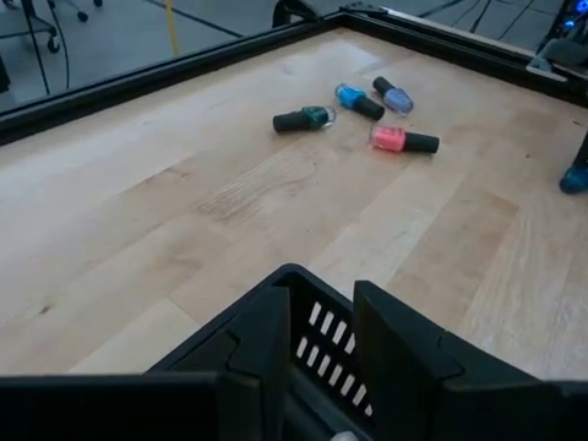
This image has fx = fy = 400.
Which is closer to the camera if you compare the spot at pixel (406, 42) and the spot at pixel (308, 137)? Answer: spot at pixel (308, 137)
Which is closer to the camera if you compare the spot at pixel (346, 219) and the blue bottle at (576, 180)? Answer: spot at pixel (346, 219)
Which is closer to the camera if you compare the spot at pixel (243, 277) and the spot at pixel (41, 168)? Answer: spot at pixel (243, 277)
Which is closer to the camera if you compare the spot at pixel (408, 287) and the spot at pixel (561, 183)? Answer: spot at pixel (408, 287)
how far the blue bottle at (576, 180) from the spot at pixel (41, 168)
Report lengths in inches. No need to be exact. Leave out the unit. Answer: 17
